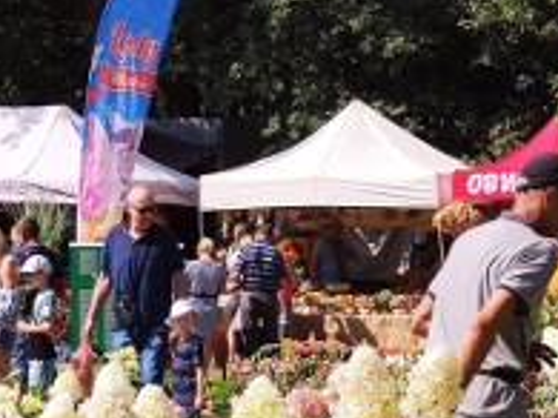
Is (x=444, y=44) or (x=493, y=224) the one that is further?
(x=444, y=44)

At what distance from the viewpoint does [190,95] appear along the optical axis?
1091 inches

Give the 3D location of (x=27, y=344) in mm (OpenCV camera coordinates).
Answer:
(-1477, 797, 11652)

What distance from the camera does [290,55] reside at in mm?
24661

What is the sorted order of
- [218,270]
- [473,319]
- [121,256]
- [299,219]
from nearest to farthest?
[473,319] → [121,256] → [218,270] → [299,219]

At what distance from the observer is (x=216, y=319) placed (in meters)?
14.5

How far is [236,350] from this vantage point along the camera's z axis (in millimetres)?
15439

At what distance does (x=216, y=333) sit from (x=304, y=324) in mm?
2356

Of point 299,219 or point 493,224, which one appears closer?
point 493,224

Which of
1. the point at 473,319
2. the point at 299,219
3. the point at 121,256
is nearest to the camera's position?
the point at 473,319

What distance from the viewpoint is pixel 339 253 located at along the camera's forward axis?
839 inches

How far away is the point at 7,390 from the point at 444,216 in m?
11.3

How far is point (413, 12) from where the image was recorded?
24.0m

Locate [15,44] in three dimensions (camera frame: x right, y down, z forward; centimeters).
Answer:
(-364, -228, 2756)

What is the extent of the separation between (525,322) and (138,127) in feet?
24.9

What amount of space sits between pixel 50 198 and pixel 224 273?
8.01ft

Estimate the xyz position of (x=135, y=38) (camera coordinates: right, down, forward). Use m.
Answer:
(-0.90, -1.07, 12.55)

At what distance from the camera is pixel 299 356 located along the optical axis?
549 inches

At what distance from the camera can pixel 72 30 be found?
28.4 metres

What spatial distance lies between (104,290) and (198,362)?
2.93 m

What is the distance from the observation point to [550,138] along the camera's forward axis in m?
21.2

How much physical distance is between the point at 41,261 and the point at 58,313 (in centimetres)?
50

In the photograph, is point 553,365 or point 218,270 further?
point 218,270
